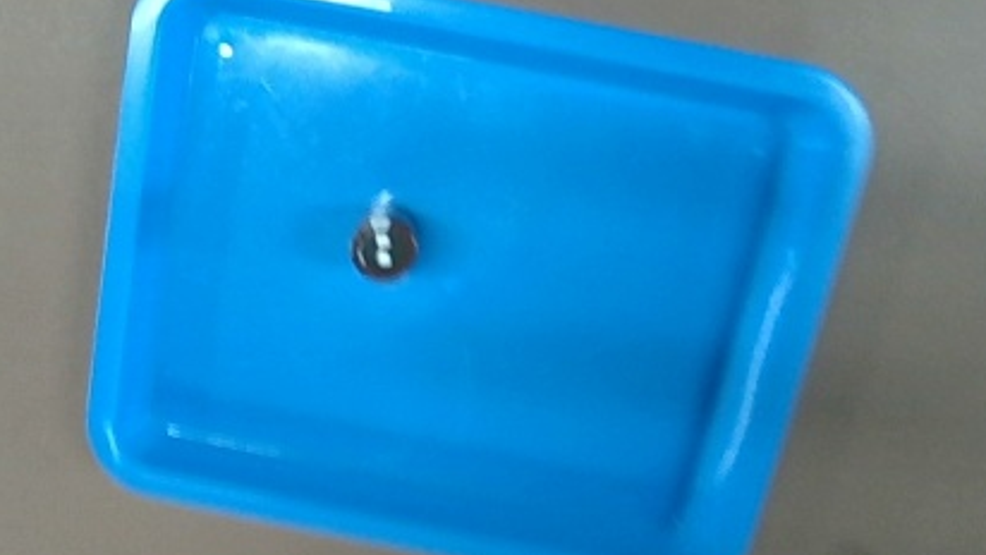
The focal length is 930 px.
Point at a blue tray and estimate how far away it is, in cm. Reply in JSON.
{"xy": [470, 273], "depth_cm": 45.8}
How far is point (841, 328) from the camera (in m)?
0.454
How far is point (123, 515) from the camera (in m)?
0.501
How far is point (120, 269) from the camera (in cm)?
43.9
